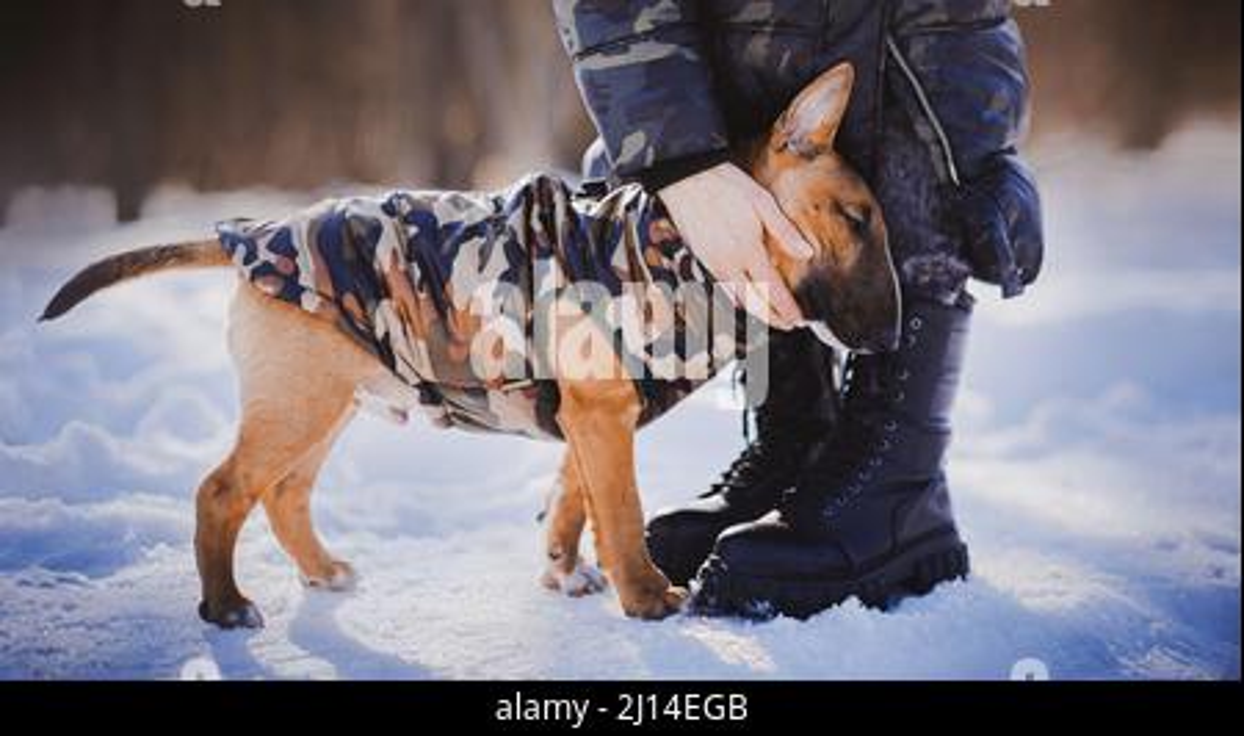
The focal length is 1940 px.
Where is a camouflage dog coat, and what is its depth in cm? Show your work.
Location: (496, 291)
Edges: (225, 247), (756, 330)
Apparent size = sqrt((756 - 225)**2 + (330 - 247)**2) = 537 px
Real size ~ 51.0 cm
Depth = focal length * real size / apparent size = 1940 * 51.0 / 537 = 184.2 cm
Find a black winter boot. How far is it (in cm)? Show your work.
Location: (861, 491)
Edges: (767, 615), (968, 297)
Apparent size = sqrt((968 - 767)**2 + (615 - 297)**2) = 376 px
Real size ~ 37.5 cm
Depth = focal length * real size / apparent size = 1940 * 37.5 / 376 = 193.5 cm
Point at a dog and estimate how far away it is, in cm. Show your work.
Location: (584, 413)
Edges: (211, 471), (883, 247)
Apparent size = sqrt((883 - 211)**2 + (471 - 247)**2) = 708 px
Real size ~ 67.6 cm
Depth = focal length * real size / apparent size = 1940 * 67.6 / 708 = 185.2 cm
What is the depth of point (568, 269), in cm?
183.9
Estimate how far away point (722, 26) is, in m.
1.916
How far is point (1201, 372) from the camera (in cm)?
222.9
